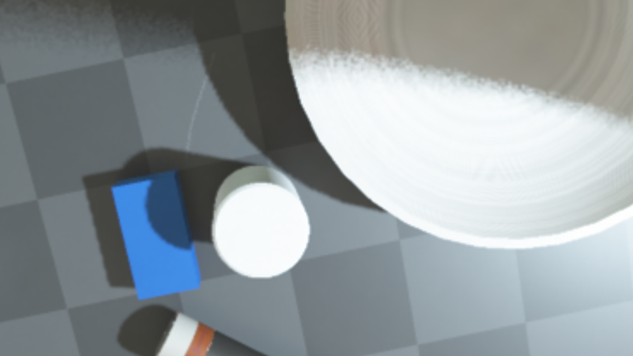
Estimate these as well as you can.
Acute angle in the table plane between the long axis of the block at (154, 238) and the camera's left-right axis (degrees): 80°
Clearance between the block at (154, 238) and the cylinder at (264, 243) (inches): 0.4 inches
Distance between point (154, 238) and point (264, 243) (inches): 1.9 inches
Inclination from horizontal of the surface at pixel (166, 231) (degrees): 0°
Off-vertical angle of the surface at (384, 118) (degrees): 51°
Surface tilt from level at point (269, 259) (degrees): 0°
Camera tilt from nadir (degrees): 10°
